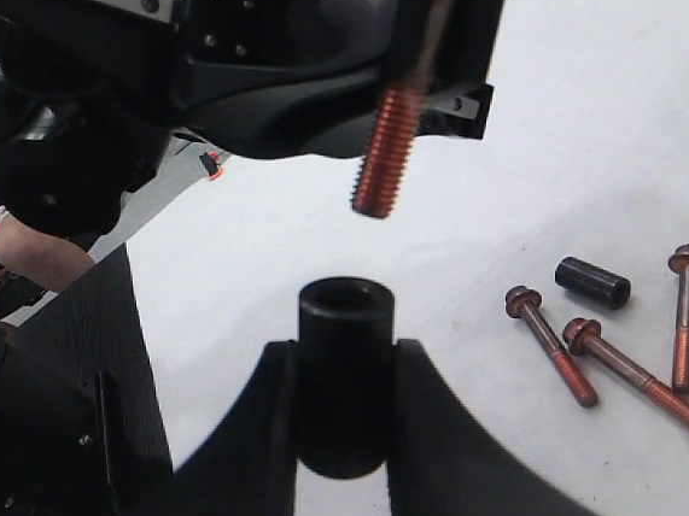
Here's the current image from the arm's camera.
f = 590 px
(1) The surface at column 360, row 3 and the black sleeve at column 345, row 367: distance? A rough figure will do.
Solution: Approximately 69 mm.
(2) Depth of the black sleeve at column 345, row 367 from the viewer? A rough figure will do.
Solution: Approximately 105 mm.
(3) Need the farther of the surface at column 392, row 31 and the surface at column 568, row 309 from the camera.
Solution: The surface at column 568, row 309.
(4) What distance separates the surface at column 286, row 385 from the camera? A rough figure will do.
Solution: Approximately 100 mm.
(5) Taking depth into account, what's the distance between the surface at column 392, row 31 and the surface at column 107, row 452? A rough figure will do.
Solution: Approximately 421 mm.
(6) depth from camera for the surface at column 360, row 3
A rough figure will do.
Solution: Approximately 112 mm.
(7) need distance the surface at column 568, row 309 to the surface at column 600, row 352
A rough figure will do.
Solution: Approximately 40 mm.
